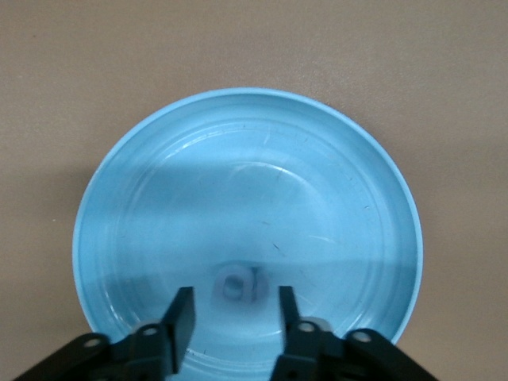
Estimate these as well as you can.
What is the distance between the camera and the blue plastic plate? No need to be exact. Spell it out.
nineteen centimetres
